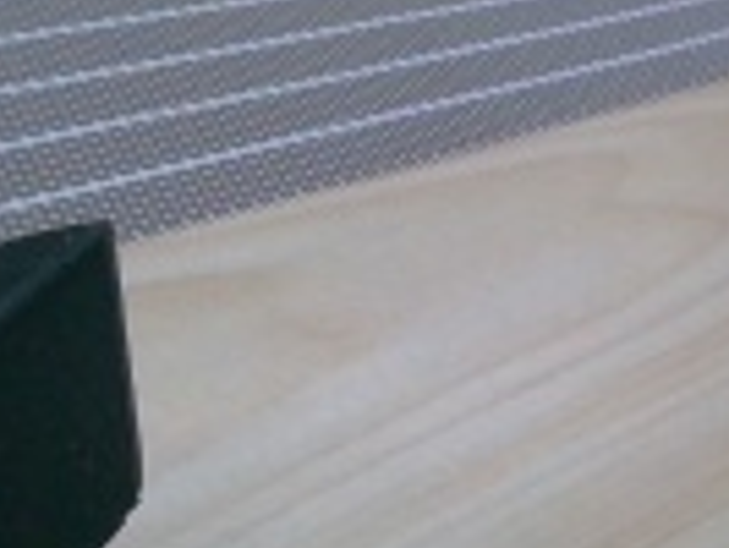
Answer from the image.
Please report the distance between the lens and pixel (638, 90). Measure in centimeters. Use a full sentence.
Along the camera's viewing axis, pixel (638, 90) is 24.3 cm out.
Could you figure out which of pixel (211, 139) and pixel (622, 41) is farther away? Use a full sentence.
Of pixel (211, 139) and pixel (622, 41), the camera is farther from pixel (622, 41).
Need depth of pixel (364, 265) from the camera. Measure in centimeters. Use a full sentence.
By my estimate, pixel (364, 265) is 19.8 cm from the camera.
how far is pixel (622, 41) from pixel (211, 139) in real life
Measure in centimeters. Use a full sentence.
Measured in 3D, the distance from pixel (211, 139) to pixel (622, 41) is 9.6 cm.
